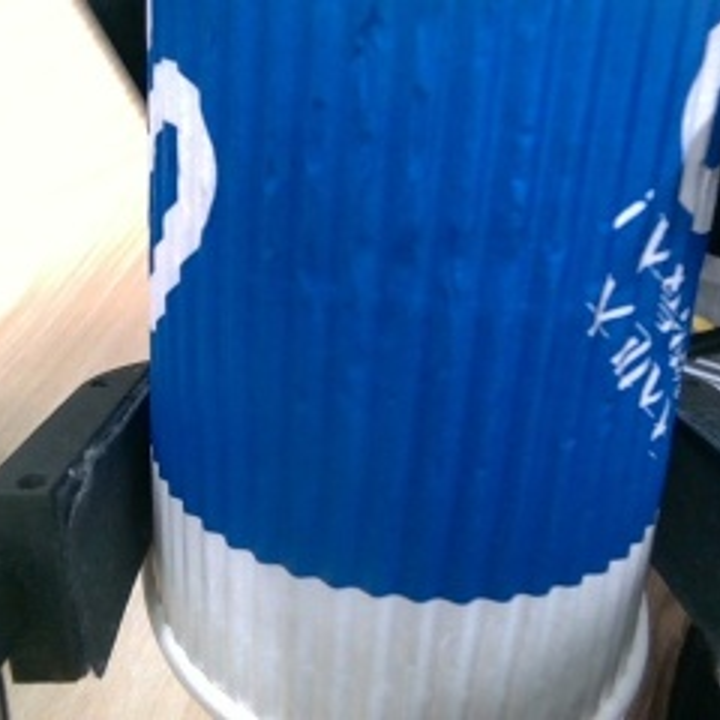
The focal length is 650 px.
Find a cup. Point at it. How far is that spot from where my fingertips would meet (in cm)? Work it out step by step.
Where the fingertips would meet: pixel (380, 403), depth ≈ 11.4 cm
Cup: pixel (409, 301), depth ≈ 5.3 cm
Ahead = object depth - fingertip depth = 5.3 - 11.4 = -6.1 cm
Right of the fingertips ≈ -0.3 cm
Down from the fingertips ≈ -1.2 cm
Distance = √(ahead² + right² + down²) = √((-6.1)² + (-0.3)² + (-1.2)²) = 6.2 cm
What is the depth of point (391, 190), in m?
0.051
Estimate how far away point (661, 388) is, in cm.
6.1
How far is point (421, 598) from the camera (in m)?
0.061
